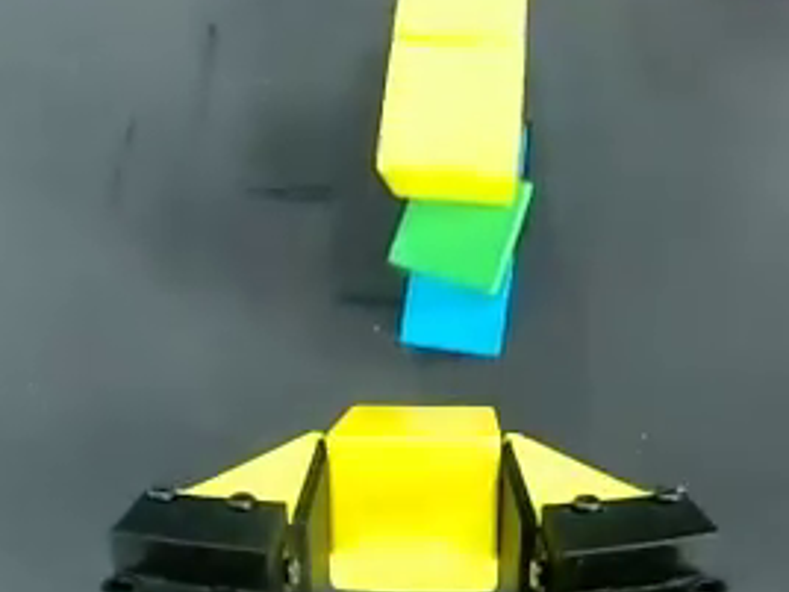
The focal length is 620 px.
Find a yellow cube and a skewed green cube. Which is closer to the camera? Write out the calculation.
Yellow cube: pixel (451, 98), depth ≈ 13.5 cm
Skewed green cube: pixel (446, 240), depth ≈ 15.8 cm
Comparison: 13.5 < 15.8
Closer to the camera: yellow cube
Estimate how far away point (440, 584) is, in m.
0.101
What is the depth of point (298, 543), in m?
0.083
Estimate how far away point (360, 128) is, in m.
0.231
